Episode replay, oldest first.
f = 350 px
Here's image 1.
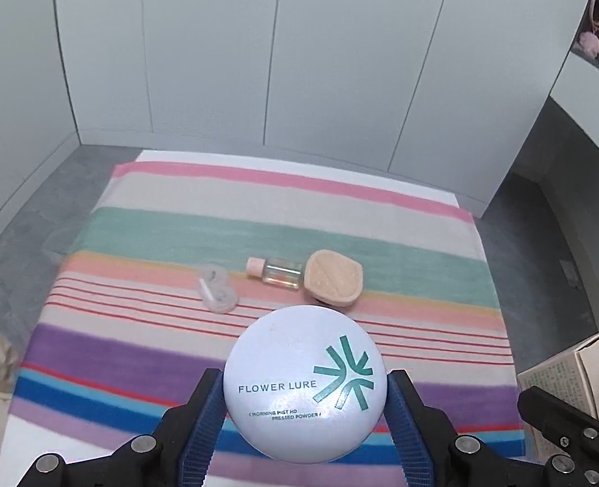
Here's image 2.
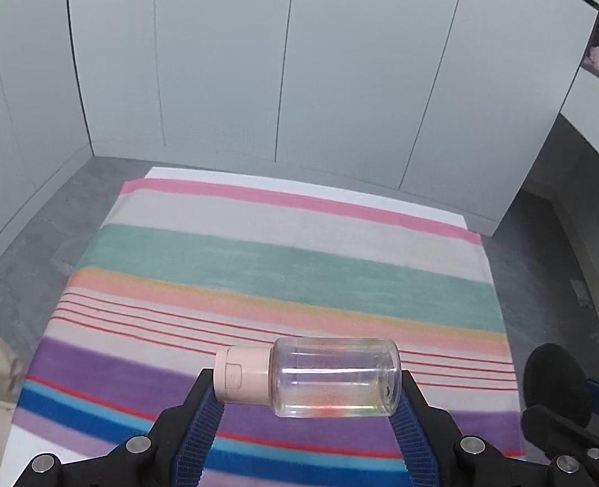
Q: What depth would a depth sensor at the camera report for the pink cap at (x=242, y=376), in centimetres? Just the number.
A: 10.4
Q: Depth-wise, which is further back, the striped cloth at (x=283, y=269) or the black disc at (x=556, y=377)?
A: striped cloth
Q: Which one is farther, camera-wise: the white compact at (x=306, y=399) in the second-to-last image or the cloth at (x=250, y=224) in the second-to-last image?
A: cloth
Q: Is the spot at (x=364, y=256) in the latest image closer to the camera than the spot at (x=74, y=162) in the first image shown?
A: yep
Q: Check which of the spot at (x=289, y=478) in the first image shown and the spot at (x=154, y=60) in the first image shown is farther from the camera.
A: spot at (x=154, y=60) in the first image shown
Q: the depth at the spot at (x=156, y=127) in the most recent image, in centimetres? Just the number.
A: 126.7
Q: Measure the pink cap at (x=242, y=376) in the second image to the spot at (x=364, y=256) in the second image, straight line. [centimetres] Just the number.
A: 36.9
